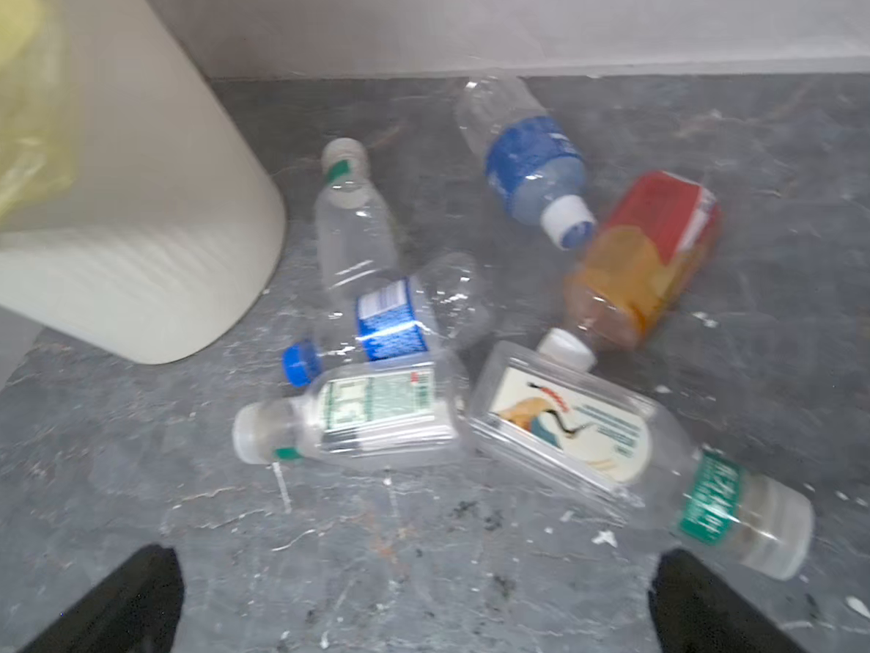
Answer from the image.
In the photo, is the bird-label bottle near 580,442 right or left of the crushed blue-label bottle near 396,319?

right

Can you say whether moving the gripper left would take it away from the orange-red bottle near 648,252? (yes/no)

Yes.

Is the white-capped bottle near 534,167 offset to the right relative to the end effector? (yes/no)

Yes.

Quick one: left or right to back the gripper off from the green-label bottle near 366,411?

right

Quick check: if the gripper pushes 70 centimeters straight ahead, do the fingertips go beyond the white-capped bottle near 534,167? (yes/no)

Yes.

